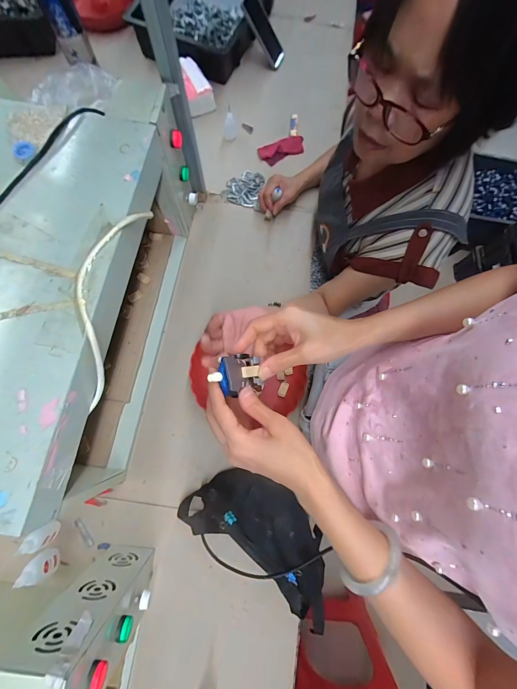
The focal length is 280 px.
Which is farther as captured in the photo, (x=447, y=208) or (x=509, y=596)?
(x=447, y=208)

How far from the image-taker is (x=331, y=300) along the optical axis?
0.600 meters

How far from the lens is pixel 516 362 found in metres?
0.180

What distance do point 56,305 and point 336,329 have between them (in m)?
0.363

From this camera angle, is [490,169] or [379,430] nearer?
[379,430]

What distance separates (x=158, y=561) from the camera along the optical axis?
0.540 m

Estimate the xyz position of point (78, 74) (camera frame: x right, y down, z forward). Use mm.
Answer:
(-502, -753, 783)

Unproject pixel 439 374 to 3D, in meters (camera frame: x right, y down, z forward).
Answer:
(0.152, 0.025, 0.237)

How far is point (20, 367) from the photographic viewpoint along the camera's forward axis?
35.2cm

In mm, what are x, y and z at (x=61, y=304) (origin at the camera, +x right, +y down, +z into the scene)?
(-265, -54, 377)

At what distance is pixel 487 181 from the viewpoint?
5.124 feet

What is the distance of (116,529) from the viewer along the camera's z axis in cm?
55.8

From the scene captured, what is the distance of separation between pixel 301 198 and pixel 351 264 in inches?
13.11

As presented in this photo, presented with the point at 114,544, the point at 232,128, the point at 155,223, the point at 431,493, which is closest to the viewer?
the point at 431,493

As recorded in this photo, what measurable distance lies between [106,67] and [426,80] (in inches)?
49.85

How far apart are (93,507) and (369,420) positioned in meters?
0.573

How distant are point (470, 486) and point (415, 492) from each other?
2.59 inches

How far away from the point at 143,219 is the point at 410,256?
0.438 meters

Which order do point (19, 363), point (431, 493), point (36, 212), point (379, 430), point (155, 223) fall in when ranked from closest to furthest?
point (431, 493) → point (379, 430) → point (19, 363) → point (36, 212) → point (155, 223)

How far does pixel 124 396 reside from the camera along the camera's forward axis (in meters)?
0.612

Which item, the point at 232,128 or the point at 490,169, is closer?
the point at 232,128

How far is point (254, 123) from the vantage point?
0.980 meters

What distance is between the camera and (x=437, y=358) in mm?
242
